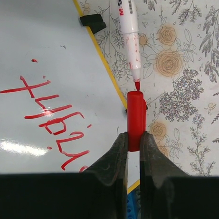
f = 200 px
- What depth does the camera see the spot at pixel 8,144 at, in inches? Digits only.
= 8.9
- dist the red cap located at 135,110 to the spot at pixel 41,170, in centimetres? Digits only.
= 15.1
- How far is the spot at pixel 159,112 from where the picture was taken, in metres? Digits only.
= 0.314
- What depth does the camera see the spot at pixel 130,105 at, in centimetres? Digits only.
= 13.2
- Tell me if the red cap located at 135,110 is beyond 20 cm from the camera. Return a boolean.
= false
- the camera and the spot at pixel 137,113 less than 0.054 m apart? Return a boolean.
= false
